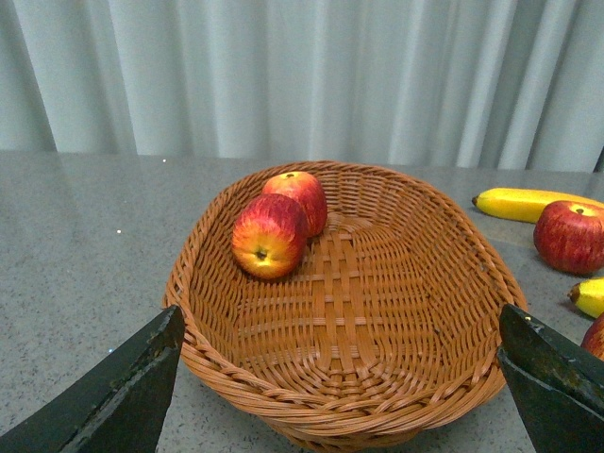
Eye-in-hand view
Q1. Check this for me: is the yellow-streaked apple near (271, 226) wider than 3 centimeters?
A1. Yes.

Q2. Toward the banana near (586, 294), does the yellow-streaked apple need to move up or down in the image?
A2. Down.

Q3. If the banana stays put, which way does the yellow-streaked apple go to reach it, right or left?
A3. Right.

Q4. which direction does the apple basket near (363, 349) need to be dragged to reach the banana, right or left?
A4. Right.

